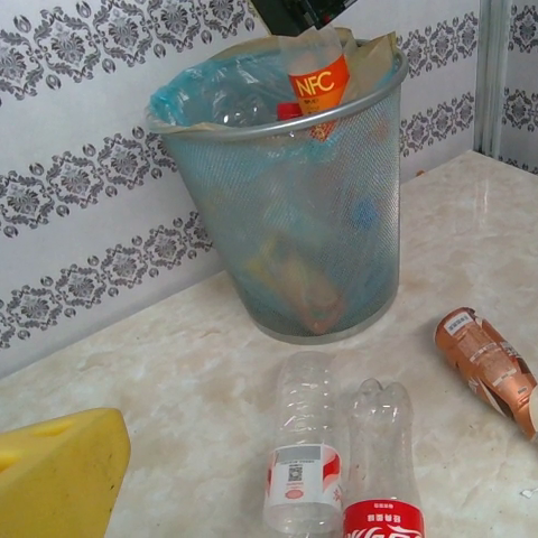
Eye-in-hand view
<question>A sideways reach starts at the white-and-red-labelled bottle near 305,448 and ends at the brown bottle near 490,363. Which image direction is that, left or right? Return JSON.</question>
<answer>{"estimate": "right"}</answer>
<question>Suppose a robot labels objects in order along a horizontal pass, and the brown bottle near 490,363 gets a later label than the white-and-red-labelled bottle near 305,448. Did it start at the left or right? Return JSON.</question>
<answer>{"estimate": "left"}</answer>
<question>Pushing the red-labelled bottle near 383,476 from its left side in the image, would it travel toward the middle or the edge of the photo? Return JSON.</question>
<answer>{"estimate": "the edge"}</answer>
